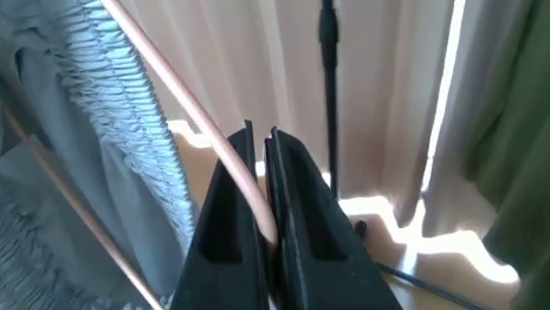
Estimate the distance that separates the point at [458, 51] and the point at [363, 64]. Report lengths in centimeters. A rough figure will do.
approximately 21 cm
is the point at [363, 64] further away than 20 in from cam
yes
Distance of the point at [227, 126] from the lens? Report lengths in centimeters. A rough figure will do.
approximately 135 cm
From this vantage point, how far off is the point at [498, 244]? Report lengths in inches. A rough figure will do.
approximately 27 in
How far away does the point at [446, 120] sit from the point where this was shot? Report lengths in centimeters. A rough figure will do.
approximately 86 cm
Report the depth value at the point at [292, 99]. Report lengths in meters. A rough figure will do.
approximately 1.09 m
